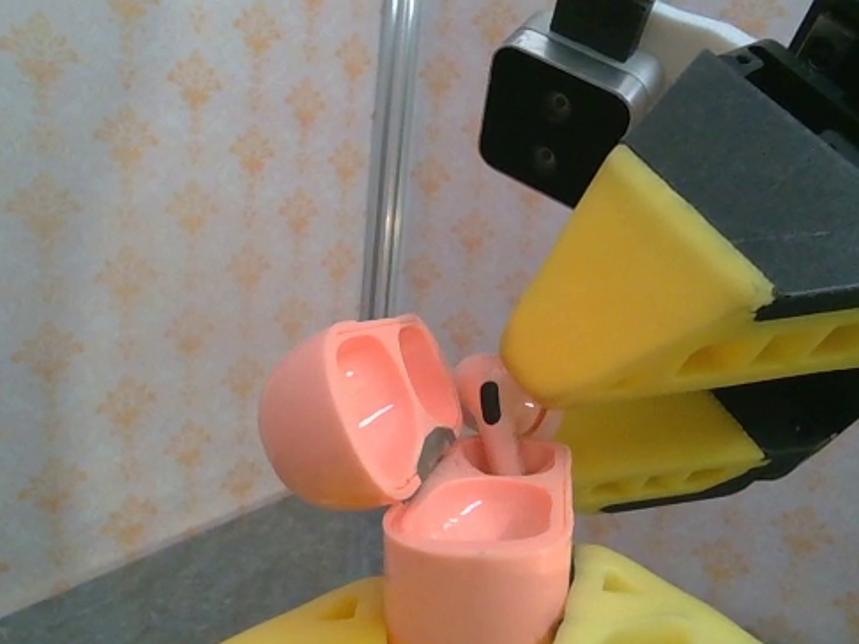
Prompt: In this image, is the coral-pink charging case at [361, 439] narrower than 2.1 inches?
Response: yes

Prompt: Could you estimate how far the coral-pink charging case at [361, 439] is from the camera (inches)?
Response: The coral-pink charging case at [361, 439] sits about 3.2 inches away.

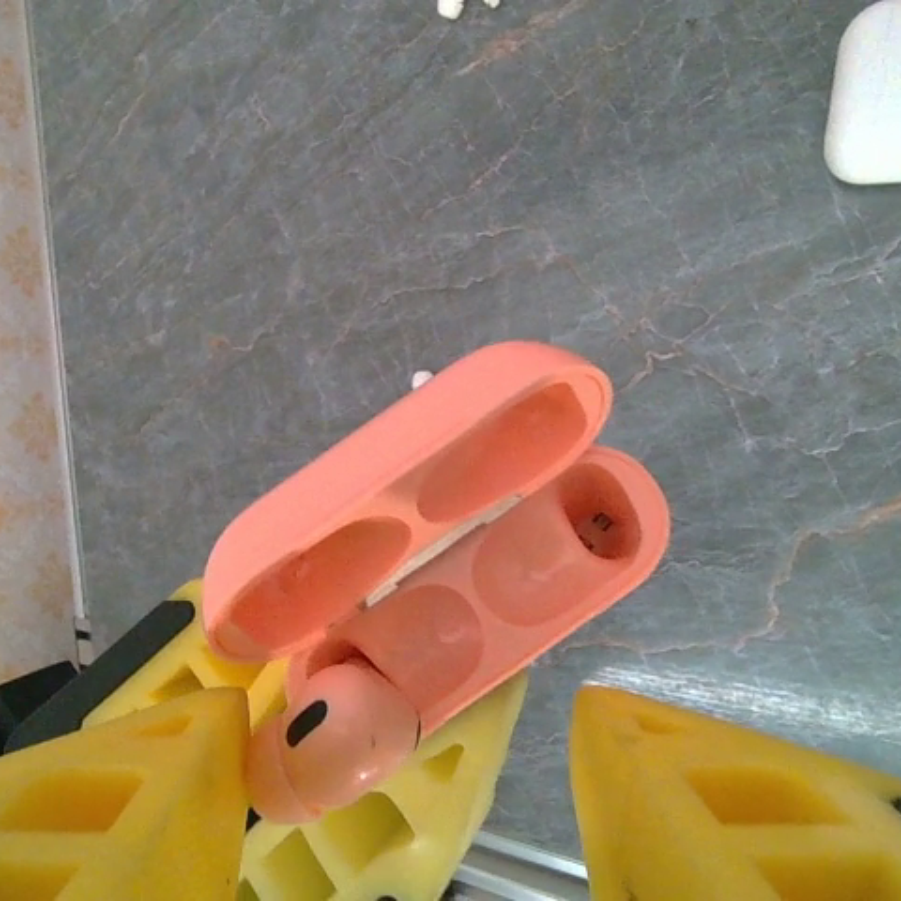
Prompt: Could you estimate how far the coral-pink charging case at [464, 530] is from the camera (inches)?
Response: The coral-pink charging case at [464, 530] sits about 4.0 inches away.

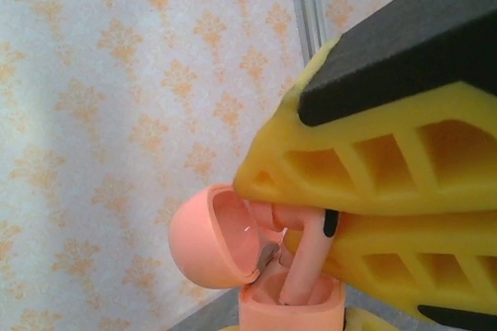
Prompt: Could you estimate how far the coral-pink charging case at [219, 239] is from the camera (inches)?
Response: The coral-pink charging case at [219, 239] sits about 2.7 inches away.

